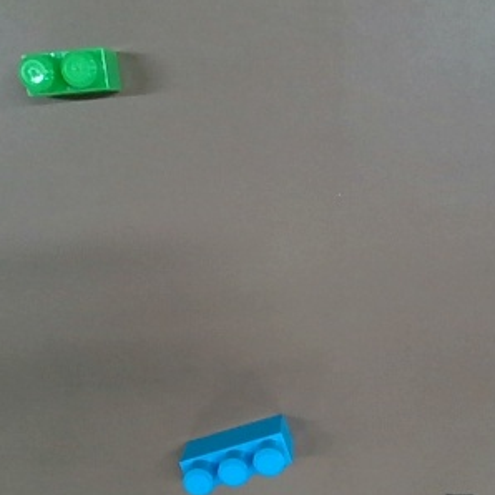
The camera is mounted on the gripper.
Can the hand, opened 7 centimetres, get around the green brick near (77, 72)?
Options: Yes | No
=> Yes
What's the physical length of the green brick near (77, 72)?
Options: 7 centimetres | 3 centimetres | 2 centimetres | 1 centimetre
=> 7 centimetres
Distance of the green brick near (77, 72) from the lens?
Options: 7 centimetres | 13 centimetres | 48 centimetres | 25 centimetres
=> 48 centimetres
